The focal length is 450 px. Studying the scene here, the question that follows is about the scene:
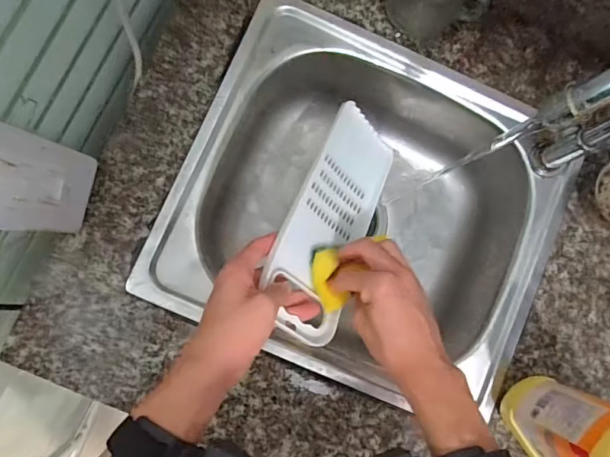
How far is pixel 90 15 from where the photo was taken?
0.403 m

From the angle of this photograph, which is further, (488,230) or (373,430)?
(488,230)

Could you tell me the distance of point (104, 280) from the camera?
45.4 cm

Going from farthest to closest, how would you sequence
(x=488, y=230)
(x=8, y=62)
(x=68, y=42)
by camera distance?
(x=488, y=230) → (x=68, y=42) → (x=8, y=62)

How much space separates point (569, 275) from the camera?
1.622 ft

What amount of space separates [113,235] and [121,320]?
0.087m

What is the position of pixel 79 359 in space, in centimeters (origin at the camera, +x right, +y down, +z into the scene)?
(-22.5, 13.1, 44.5)

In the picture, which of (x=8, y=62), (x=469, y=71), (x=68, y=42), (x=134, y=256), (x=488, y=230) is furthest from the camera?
(x=488, y=230)

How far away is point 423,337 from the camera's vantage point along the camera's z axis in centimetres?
36.5

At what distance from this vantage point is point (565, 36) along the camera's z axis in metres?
0.490

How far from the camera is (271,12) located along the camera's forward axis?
48.9cm

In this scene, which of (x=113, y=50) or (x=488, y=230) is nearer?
(x=113, y=50)

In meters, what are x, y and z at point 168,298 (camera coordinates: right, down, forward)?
(-0.139, 0.071, 0.455)

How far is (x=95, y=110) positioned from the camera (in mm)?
482

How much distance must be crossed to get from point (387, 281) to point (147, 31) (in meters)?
0.395

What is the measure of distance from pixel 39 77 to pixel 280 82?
276mm

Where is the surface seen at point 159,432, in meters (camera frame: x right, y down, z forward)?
(-0.099, 0.139, 0.302)

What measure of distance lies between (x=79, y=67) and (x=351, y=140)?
28.0 cm

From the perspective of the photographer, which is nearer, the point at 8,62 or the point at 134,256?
the point at 8,62

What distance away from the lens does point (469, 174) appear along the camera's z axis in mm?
593

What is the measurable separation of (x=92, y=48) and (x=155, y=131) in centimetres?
9.5

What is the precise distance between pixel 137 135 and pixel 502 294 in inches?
17.02

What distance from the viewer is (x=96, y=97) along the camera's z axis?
475 millimetres
